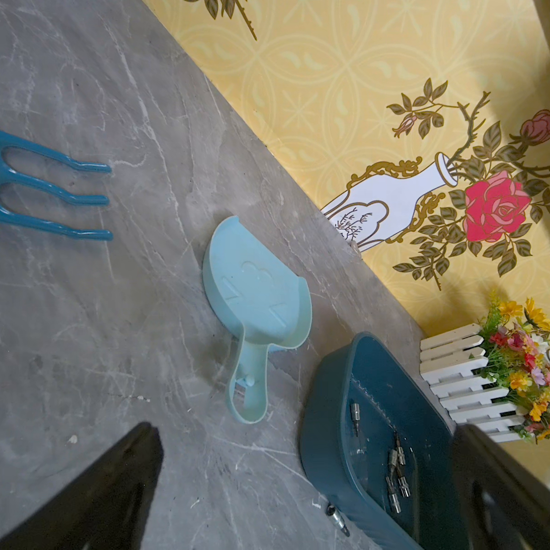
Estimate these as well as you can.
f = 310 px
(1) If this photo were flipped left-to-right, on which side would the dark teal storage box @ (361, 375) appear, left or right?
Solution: left
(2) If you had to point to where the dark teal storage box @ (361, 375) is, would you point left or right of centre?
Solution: right
